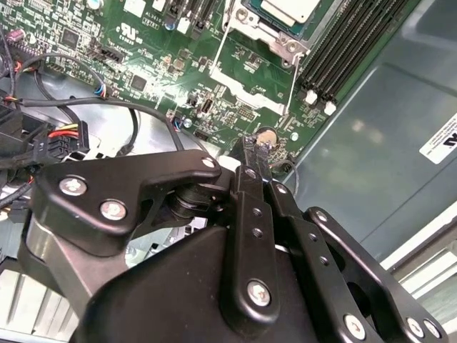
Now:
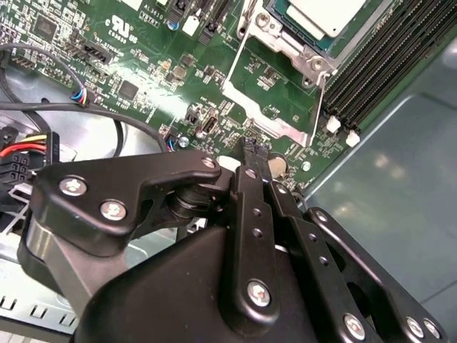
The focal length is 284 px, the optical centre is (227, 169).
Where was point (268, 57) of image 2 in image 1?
[250, 45]
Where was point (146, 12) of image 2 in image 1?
[148, 18]
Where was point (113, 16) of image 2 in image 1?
[122, 24]
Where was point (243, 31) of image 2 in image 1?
[226, 25]
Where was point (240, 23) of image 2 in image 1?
[224, 19]
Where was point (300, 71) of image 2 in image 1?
[277, 54]
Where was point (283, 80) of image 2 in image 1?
[265, 63]
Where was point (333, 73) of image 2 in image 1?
[306, 53]
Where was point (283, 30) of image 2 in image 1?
[260, 21]
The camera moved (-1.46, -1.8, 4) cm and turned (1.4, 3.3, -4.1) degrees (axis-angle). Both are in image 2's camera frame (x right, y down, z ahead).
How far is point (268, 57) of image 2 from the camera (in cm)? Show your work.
Match in image 1: (250, 45)
Lens distortion: small
Corrected for the turn = (250, 45) rotated by (-1.4, -3.3, 4.1) degrees = (242, 55)
Disparity in x = 242 - 268 = -26 px
Pixels from centre = 242 - 227 = 15 px
Depth = (focal length * move right - pixels from centre * move ahead) / disparity = (284 * (-1.46) - 15 * 4) / (-26) = (-414.64 - 60) / (-26) = -474.64 / (-26) = 18.3 cm
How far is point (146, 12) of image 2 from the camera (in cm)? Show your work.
Match in image 1: (148, 18)
Lens distortion: small
Corrected for the turn = (148, 18) rotated by (-1.4, -3.3, 4.1) degrees = (142, 19)
Disparity in y = 19 - 12 = 7 px, too small to triangulate
Depth ≈ 17.0 cm
